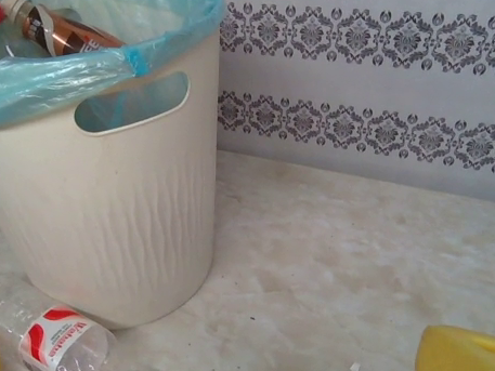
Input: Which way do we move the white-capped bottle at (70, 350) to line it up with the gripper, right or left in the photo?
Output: right
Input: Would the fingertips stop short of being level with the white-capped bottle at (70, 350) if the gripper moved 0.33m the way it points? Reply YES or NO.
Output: NO
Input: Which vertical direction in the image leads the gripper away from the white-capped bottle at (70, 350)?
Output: up
